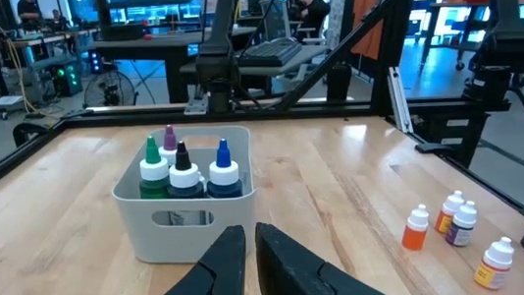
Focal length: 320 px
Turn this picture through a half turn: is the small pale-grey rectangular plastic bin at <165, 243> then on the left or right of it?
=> right
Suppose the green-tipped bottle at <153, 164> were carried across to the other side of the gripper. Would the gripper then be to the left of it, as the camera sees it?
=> yes
